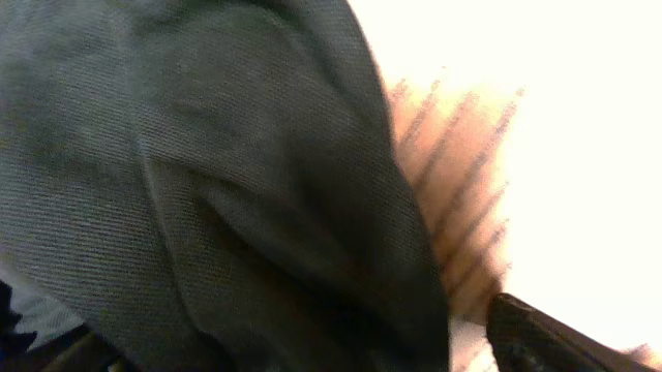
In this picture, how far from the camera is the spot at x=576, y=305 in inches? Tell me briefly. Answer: It's about 3.6 inches away.
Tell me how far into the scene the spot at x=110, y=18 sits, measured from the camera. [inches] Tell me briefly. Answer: 3.5 inches.
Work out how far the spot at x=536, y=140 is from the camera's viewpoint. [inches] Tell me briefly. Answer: About 3.2 inches from the camera.
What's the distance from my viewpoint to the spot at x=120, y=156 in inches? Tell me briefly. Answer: 3.4 inches.
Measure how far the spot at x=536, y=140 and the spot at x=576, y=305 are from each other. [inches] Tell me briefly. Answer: Approximately 1.9 inches.
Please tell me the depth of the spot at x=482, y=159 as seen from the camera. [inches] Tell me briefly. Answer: Looks like 3.4 inches.
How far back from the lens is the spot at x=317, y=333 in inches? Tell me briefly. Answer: Close to 3.5 inches.
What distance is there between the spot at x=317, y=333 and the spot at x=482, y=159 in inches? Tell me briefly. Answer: Somewhere around 2.5 inches.
